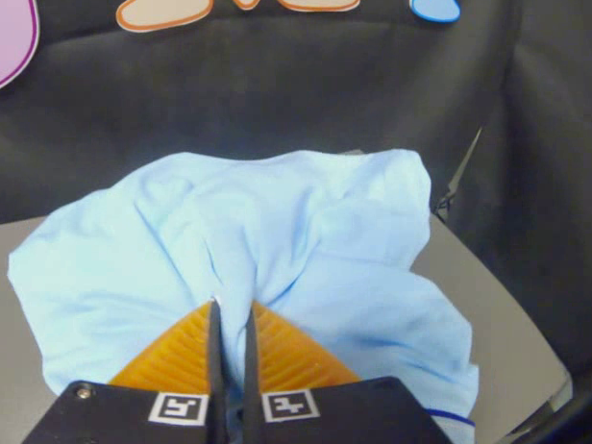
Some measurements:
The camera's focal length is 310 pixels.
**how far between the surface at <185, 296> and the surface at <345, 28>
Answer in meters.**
Approximately 0.469 metres

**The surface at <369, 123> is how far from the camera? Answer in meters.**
Approximately 0.556 metres

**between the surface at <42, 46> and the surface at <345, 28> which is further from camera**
The surface at <345, 28>

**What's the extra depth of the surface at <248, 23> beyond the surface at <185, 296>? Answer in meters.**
Approximately 0.189 metres

